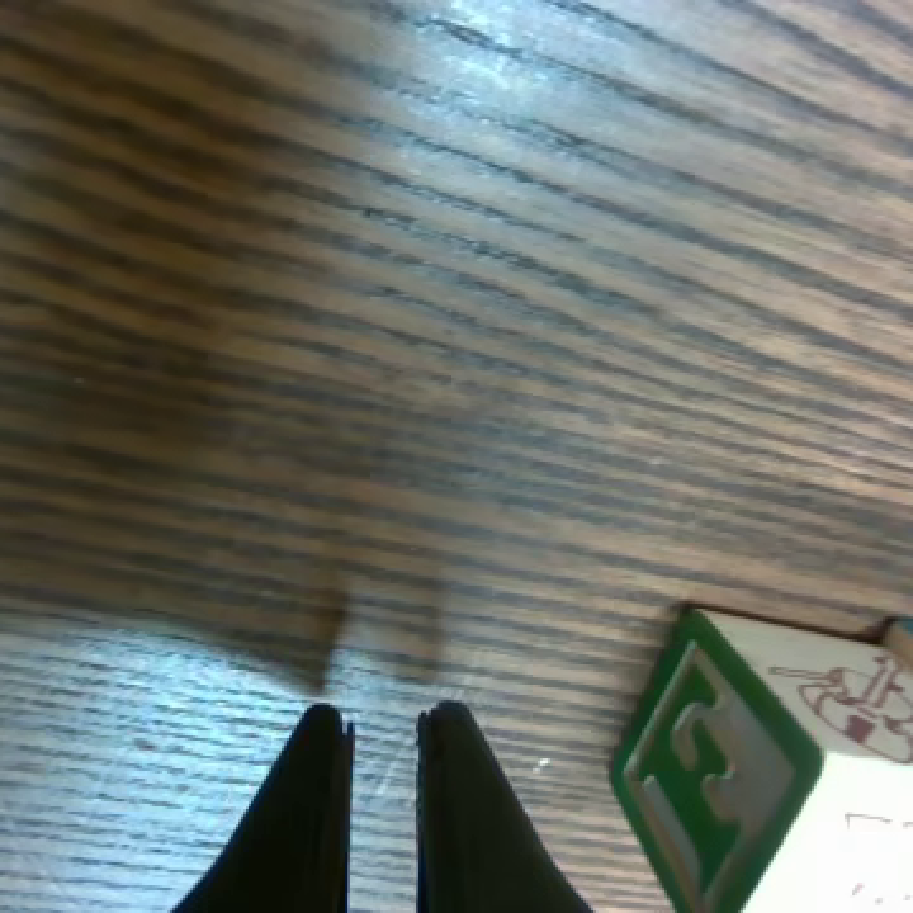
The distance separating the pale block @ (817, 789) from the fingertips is 4.7 centimetres.
